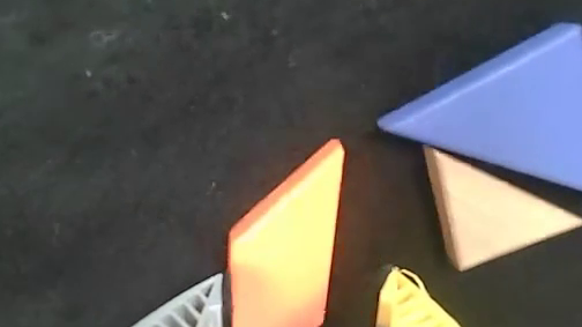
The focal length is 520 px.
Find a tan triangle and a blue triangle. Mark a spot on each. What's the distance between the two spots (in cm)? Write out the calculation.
Tan triangle: pixel (487, 213), depth ≈ 13.1 cm
Blue triangle: pixel (522, 113), depth ≈ 12.3 cm
Offset in the image plane ≈ 2.3 cm
Depth offset = 13.1 − 12.3 = 0.8 cm
Distance = √(offset in the image plane² + depth offset²) = √(2.3² + 0.8²) = 2.4 cm
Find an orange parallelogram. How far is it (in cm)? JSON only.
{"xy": [285, 266], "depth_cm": 13.2}
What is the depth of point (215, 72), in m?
0.116
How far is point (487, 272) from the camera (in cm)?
14.7
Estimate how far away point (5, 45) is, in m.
0.109
